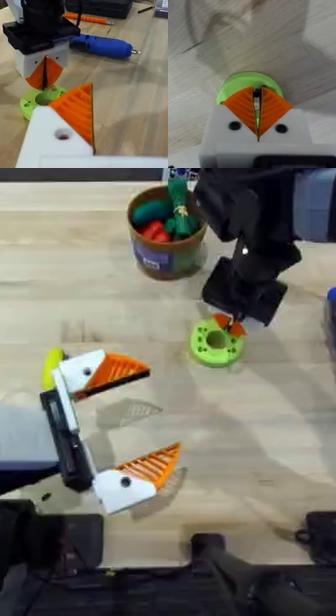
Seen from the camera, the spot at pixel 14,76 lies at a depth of 484mm.
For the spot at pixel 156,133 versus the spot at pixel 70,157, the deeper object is the spot at pixel 156,133.
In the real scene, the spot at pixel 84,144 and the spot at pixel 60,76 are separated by 366mm, point to point.
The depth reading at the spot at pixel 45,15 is 296mm.
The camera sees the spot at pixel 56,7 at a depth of 300mm.
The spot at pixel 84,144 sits 129mm from the camera.
